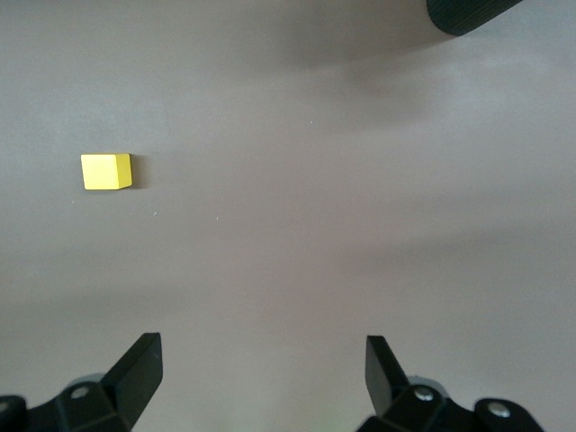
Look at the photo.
- For the gripper to line up with the yellow block, what vertical move in the gripper's own frame is needed?
[A] up by 8.6 centimetres
[B] down by 8.6 centimetres
- A
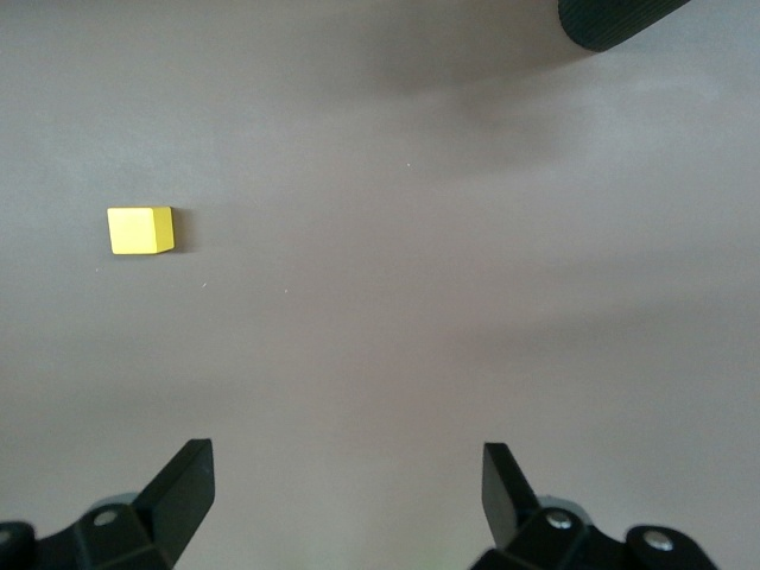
- For the gripper to line up with the yellow block, what vertical move in the gripper's own frame is needed?
[A] up by 8.1 centimetres
[B] down by 8.1 centimetres
- A
